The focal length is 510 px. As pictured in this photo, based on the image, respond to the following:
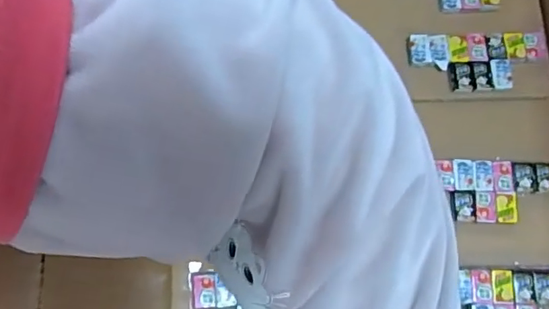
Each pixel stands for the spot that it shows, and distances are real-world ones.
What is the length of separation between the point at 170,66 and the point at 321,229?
75 millimetres

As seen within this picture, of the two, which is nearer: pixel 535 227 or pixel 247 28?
pixel 247 28

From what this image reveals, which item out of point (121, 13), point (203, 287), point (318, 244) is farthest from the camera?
point (203, 287)

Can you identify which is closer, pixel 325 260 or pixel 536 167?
pixel 325 260

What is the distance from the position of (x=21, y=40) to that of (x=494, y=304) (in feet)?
1.31

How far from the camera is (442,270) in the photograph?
186mm

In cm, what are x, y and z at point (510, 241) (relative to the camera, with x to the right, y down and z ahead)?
(19.6, 7.2, 42.3)

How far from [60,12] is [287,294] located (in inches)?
4.58

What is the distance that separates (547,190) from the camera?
429 mm

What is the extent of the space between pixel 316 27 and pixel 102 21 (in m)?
0.07

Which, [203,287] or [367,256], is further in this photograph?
[203,287]

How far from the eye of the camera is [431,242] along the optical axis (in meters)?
0.18

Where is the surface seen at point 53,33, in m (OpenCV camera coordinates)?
(-0.044, -0.024, 0.101)

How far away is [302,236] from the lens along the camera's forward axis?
0.16 metres

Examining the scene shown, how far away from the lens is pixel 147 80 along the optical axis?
111mm

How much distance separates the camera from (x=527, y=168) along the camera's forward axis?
433mm

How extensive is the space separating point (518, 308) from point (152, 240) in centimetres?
35.8

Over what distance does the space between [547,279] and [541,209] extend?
0.06 m

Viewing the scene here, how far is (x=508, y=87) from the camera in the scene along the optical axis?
43.7 cm

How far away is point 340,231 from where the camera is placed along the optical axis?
16.2 cm

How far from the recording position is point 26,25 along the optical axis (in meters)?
0.10

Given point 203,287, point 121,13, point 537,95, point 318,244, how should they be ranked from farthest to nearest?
point 537,95 → point 203,287 → point 318,244 → point 121,13

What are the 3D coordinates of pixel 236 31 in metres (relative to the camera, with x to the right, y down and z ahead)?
(-0.009, -0.031, 0.127)
